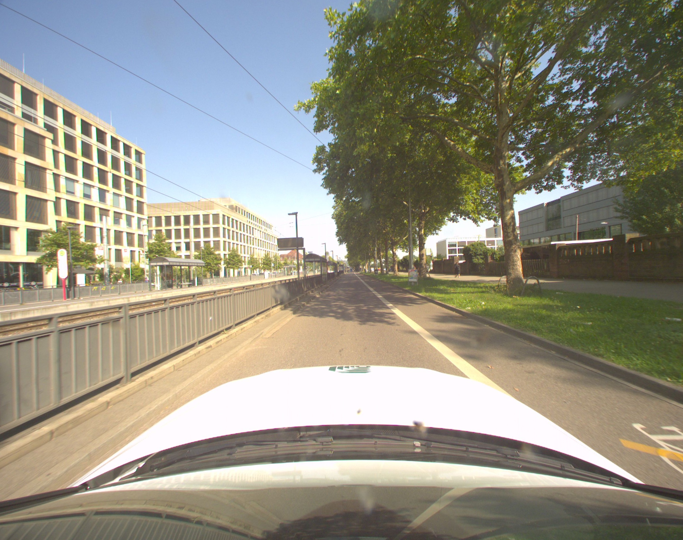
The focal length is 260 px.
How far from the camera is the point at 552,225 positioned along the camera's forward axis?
63.0m

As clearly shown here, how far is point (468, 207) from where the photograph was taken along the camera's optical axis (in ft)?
65.8

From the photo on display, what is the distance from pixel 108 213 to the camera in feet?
163

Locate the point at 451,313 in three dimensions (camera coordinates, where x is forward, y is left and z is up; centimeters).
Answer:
(812, -334, -140)

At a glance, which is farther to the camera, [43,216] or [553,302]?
[43,216]

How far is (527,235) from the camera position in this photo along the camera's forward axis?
7146 cm

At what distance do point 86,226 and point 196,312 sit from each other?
60.5m

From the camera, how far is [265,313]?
7871 mm

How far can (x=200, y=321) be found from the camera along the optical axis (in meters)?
4.72

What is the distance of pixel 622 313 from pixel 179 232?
85472 millimetres

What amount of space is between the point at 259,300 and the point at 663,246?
62.8 feet

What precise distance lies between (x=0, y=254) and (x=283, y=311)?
37.5 meters

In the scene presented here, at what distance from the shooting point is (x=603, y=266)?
614 inches

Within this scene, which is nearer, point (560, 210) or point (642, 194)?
point (642, 194)

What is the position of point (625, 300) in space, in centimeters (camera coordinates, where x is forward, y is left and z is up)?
(787, -860, -99)

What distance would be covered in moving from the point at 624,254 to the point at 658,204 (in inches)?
577

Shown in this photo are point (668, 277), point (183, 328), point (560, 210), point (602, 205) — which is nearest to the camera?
point (183, 328)

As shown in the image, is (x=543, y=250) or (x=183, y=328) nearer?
(x=183, y=328)

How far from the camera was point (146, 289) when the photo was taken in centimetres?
2223

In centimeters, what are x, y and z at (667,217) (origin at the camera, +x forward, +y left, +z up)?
(2126, -2668, 420)

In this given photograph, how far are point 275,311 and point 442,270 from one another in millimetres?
38760

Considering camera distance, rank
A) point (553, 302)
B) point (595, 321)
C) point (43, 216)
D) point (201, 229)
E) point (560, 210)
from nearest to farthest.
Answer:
point (595, 321), point (553, 302), point (43, 216), point (560, 210), point (201, 229)

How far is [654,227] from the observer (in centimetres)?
2199
